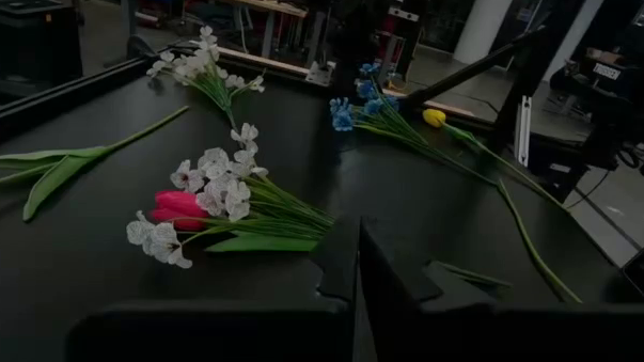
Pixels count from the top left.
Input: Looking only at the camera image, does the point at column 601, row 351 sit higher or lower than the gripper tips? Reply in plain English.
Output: The point at column 601, row 351 is lower in the camera image.
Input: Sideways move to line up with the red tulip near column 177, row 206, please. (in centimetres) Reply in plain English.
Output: The lateral move that lines the hand up with the red tulip near column 177, row 206 is 14.0 centimetres left.
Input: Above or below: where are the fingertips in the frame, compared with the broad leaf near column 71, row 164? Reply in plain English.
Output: The fingertips appear below the broad leaf near column 71, row 164 in the frame.
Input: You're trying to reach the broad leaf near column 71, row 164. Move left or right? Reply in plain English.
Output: For alignment with the broad leaf near column 71, row 164, the direction of travel is left.
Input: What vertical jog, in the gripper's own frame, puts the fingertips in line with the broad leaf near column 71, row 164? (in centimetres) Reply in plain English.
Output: The up/down move of the end effector in its own frame that lines it up with the broad leaf near column 71, row 164 is 5.2 centimetres down.
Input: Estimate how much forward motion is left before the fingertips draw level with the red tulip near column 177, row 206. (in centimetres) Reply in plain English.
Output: The approach-axis offset between the TCP and the red tulip near column 177, row 206 is 17.2 centimetres.
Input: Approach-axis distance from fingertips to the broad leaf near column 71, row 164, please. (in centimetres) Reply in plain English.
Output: Counting only the direction the gripper points, the broad leaf near column 71, row 164 is ahead of the jaw tips by 22.1 centimetres.
